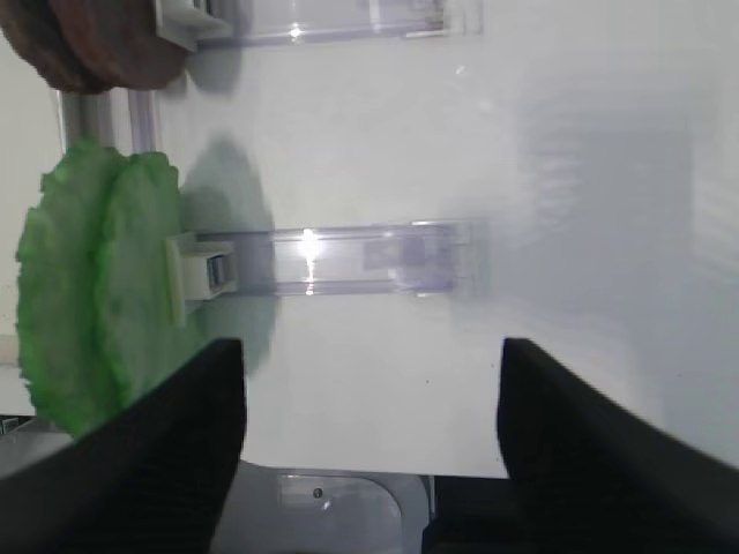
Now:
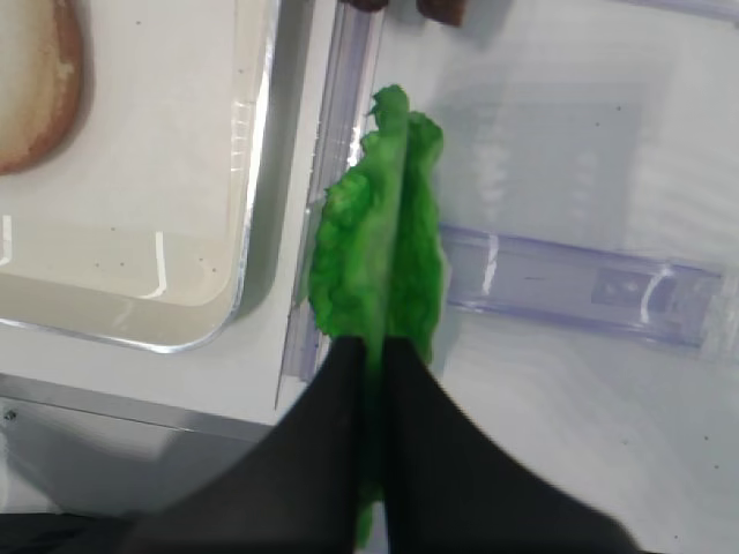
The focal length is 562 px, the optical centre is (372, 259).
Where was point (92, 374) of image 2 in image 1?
[17, 402]
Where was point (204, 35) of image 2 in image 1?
[41, 134]
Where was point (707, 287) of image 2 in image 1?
[449, 239]
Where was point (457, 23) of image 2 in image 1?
[168, 86]
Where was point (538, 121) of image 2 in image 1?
[284, 140]
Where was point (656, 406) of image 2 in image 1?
[441, 344]
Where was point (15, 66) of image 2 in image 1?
out of view
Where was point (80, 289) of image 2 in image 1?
out of view
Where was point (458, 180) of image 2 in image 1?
[240, 196]
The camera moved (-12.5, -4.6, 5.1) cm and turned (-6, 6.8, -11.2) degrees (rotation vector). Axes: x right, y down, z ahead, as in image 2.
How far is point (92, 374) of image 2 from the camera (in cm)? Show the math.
Match in image 1: (17, 402)
Lens distortion: small
Corrected for the turn = (17, 402) rotated by (6, -6.8, 11.2) degrees = (-95, 268)
Disparity in x = -95 - 92 = -187 px
Pixels from centre = -95 - 372 = -467 px
Depth = (focal length * move right - pixels from centre * move ahead) / disparity = (562 * (-12.5) - (-467) * 5.1) / (-187) = (-7025 - (-2381.7)) / (-187) = -4643.3 / (-187) = 24.8 cm
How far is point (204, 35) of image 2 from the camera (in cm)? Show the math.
Match in image 1: (41, 134)
Lens distortion: small
Corrected for the turn = (41, 134) rotated by (6, -6.8, 11.2) degrees = (-29, -20)
Disparity in x = -29 - 204 = -233 px
Pixels from centre = -29 - 372 = -401 px
Depth = (focal length * move right - pixels from centre * move ahead) / disparity = (562 * (-12.5) - (-401) * 5.1) / (-233) = (-7025 - (-2045.1)) / (-233) = -4979.9 / (-233) = 21.4 cm
